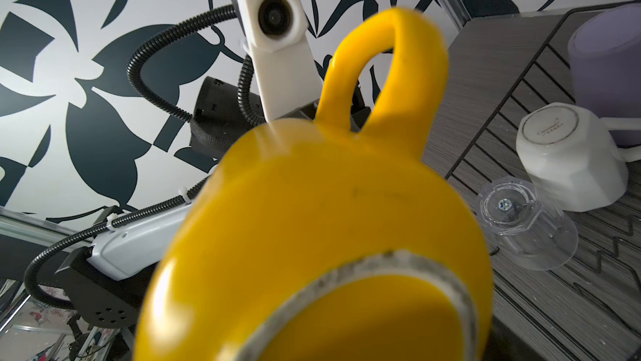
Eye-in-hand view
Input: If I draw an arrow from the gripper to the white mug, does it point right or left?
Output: right
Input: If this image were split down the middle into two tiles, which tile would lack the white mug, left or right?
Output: left
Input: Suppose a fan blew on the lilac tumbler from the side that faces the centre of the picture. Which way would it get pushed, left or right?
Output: right
